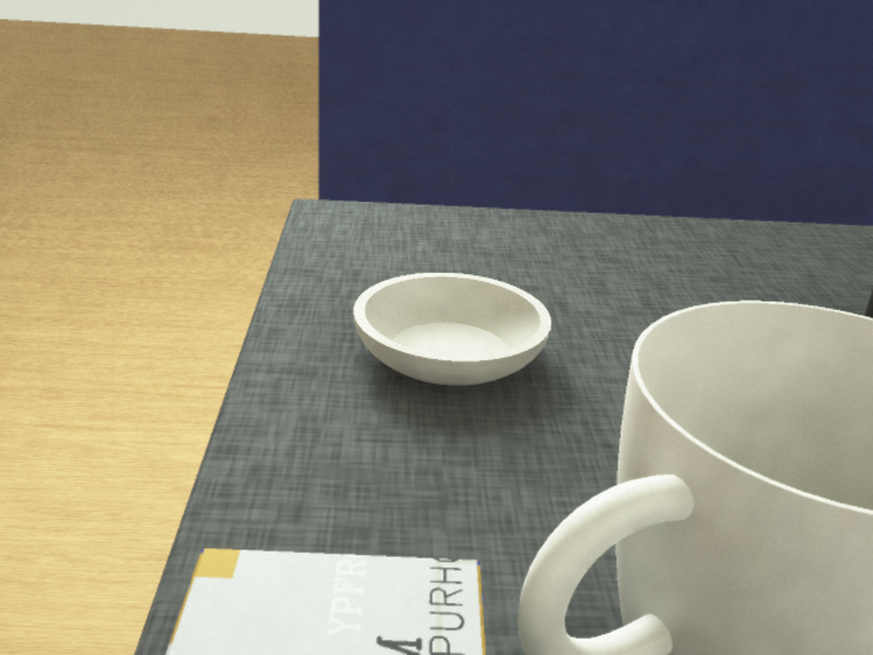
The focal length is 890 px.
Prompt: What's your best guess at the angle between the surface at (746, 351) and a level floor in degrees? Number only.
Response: 88

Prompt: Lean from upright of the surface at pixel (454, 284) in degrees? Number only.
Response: 13

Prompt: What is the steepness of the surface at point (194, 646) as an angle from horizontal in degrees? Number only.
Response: 0

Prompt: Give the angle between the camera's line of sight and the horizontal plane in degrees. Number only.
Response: 27

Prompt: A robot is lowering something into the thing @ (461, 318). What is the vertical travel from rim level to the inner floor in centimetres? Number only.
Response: 1.7

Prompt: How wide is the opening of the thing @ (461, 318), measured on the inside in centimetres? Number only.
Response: 7.2

